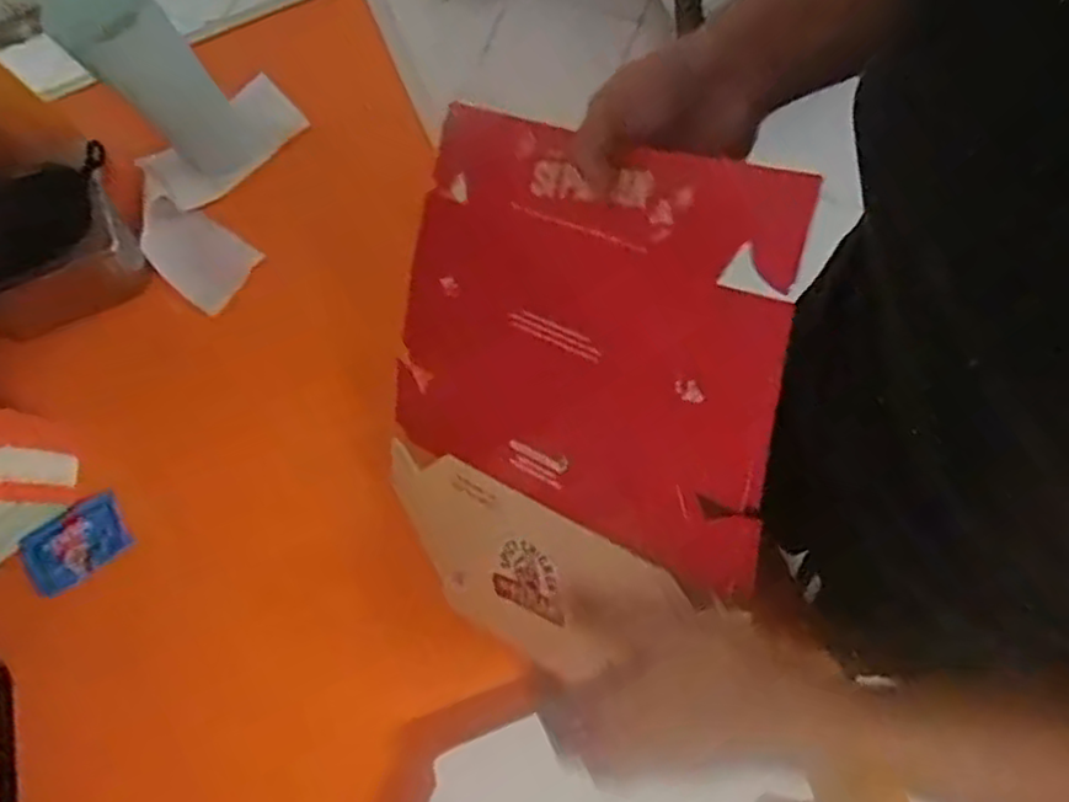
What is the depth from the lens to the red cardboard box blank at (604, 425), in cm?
51.7
